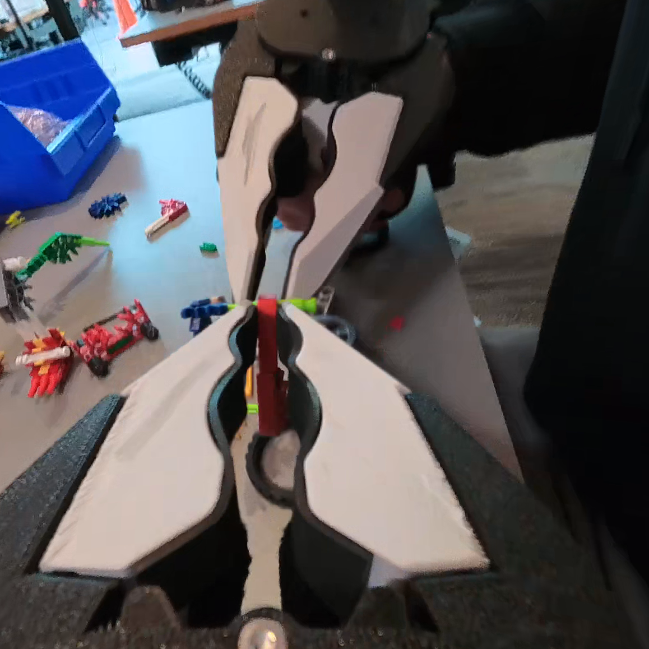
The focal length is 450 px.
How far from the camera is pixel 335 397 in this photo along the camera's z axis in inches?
3.72

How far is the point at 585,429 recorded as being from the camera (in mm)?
231

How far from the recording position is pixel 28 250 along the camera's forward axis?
39.2 cm

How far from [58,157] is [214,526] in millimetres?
481

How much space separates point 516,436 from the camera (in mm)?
283

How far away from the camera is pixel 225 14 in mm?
1389

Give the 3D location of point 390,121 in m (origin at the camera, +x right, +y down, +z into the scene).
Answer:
(0.024, -0.078, 0.188)

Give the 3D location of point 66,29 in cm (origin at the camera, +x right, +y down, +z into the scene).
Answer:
(-74.3, -83.5, 127.9)

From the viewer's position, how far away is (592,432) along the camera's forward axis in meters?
0.227

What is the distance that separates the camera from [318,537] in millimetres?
67

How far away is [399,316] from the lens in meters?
0.252

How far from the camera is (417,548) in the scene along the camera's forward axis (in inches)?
2.56

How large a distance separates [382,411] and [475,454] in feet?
0.061

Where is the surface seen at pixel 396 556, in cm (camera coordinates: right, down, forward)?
(1.0, 3.3, 6.4)
